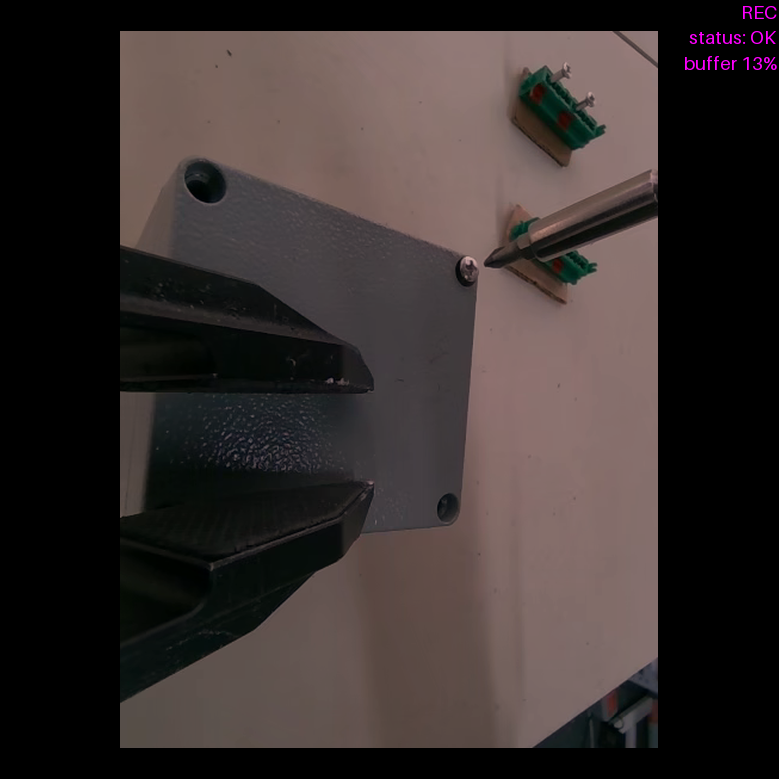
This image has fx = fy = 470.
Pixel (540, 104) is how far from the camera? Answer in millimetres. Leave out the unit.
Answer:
220
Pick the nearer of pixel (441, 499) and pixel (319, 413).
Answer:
pixel (319, 413)
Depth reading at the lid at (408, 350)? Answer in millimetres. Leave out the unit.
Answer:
115
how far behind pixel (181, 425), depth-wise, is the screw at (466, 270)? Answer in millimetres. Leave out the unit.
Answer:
40
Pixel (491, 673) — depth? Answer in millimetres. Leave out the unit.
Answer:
225
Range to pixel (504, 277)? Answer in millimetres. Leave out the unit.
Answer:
225
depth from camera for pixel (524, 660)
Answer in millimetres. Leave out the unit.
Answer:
239
